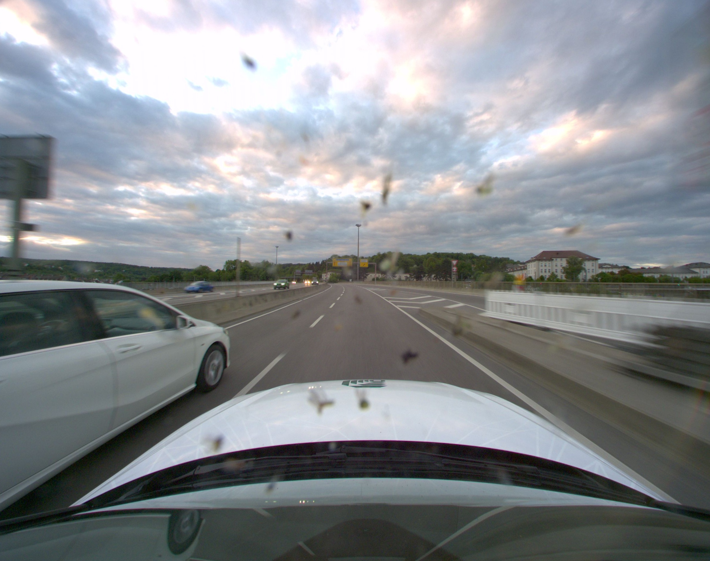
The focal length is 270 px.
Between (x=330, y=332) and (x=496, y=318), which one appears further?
(x=496, y=318)

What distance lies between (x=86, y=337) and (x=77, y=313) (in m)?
0.22

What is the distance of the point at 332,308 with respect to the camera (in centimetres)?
1451

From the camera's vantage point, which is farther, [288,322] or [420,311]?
[420,311]

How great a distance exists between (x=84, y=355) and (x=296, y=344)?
4511mm

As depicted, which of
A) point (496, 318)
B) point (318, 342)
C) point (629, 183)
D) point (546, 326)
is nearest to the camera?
point (629, 183)

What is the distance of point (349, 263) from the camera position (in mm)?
77528

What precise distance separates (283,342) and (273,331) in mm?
1783

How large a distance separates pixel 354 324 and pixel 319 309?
5435 mm

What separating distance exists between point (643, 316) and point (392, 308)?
9882mm

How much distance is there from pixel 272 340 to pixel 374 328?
10.3 feet

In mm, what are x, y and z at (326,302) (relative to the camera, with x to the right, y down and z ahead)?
(-2431, 1629, 19024)

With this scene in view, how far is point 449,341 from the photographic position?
21.2 feet

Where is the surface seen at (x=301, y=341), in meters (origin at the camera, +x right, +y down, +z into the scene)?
(-1.48, 1.57, 6.70)

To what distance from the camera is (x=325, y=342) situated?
260 inches

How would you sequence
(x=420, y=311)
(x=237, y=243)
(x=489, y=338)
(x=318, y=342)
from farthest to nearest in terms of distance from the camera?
(x=237, y=243) > (x=420, y=311) > (x=318, y=342) > (x=489, y=338)

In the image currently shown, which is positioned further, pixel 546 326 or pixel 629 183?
pixel 546 326

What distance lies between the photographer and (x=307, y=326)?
893cm

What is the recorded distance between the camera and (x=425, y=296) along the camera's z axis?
75.2 feet

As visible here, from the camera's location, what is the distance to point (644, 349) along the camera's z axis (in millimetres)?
3170

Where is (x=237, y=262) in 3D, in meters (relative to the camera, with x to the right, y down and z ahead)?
(-5.92, -0.81, 12.88)

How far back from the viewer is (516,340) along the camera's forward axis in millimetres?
5249

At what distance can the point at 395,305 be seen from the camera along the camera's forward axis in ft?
51.7
